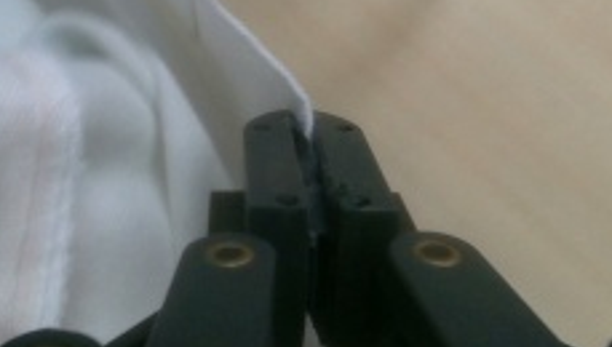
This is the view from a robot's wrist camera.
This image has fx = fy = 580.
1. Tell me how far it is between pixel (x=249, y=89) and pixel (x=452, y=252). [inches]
Taking depth into account, pixel (x=249, y=89) and pixel (x=452, y=252) are 2.6 in apart.
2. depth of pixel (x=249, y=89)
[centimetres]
From where the picture was taken, pixel (x=249, y=89) is about 12.6 cm away.
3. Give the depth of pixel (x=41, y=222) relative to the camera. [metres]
The distance from the camera to pixel (x=41, y=222) is 0.134 m.
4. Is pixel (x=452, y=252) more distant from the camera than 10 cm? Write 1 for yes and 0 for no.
0
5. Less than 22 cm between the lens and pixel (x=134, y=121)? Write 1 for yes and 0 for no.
1
